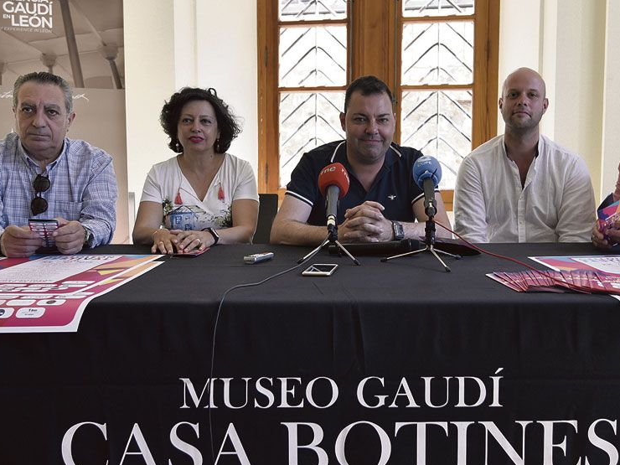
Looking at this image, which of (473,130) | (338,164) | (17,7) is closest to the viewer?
(338,164)

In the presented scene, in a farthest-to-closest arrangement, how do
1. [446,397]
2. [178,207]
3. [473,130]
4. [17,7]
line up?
[473,130], [17,7], [178,207], [446,397]

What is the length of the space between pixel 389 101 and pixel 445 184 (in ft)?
6.77

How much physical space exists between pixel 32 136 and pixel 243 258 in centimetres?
89

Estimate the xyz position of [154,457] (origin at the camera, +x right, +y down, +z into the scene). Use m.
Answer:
(-0.27, 0.40, 1.09)

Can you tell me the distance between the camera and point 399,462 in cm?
108

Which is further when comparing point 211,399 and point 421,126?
point 421,126

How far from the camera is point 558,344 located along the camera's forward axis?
1.07 m

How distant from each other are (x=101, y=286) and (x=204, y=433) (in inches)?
14.5

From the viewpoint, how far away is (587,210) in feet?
7.63

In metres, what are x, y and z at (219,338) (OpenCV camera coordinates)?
(-0.16, 0.19, 1.08)

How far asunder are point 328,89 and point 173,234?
2.53m

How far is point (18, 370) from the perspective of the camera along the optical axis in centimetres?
108

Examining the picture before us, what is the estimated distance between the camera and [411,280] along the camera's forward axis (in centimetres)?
128

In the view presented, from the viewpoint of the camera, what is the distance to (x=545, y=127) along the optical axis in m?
3.51

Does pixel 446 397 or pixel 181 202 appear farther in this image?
pixel 181 202

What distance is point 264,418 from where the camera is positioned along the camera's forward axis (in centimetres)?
108

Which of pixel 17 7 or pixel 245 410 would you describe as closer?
pixel 245 410

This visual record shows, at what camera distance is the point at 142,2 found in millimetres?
3760

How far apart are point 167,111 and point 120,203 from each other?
103cm

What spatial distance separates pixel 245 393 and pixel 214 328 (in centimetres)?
13

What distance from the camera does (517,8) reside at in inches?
146

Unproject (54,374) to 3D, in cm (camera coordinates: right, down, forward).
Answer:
(-45, 25, 108)
